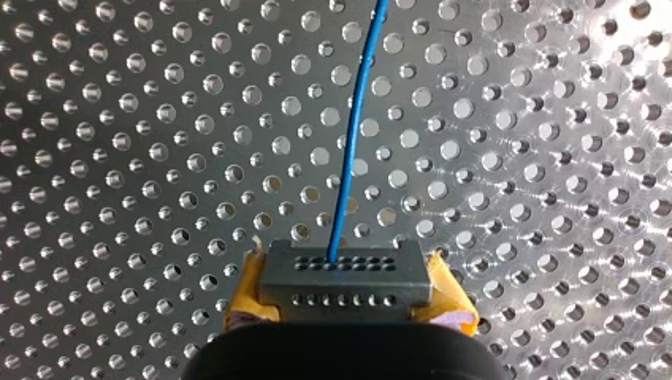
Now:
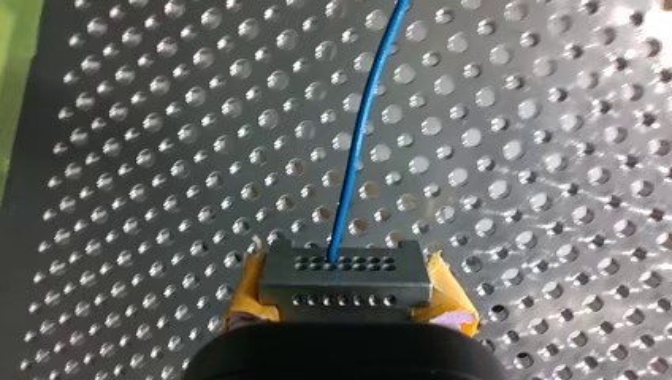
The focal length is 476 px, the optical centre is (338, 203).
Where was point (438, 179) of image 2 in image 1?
[417, 192]
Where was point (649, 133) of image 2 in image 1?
[623, 141]
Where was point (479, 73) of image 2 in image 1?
[455, 85]
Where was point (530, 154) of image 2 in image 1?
[507, 165]
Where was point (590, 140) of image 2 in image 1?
[566, 149]
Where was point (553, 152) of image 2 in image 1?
[531, 162]
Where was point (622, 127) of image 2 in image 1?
[597, 135]
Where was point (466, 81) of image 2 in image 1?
[443, 93]
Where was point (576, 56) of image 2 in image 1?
[551, 65]
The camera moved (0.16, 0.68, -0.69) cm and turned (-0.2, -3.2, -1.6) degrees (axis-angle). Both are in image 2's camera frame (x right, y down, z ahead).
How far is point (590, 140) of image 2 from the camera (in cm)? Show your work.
Match in image 1: (566, 149)
Lens distortion: small
Corrected for the turn = (566, 149) rotated by (0.2, 3.2, 1.6) degrees = (601, 153)
Disparity in y = 153 - 140 = 13 px
Pixels from centre = 153 - 203 = -50 px
Depth = (focal length · move down - pixels from centre · move ahead) / disparity = (476 · 0.68 - (-50) · (-0.69)) / 13 = (323.68 - 34.5) / 13 = 289.18 / 13 = 22.2 cm
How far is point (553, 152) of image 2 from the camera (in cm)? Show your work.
Match in image 1: (531, 162)
Lens distortion: small
Corrected for the turn = (531, 162) rotated by (0.2, 3.2, 1.6) degrees = (564, 165)
Disparity in y = 165 - 152 = 13 px
Pixels from centre = 165 - 203 = -38 px
Depth = (focal length · move down - pixels from centre · move ahead) / disparity = (476 · 0.68 - (-38) · (-0.69)) / 13 = (323.68 - 26.22) / 13 = 297.46 / 13 = 22.9 cm
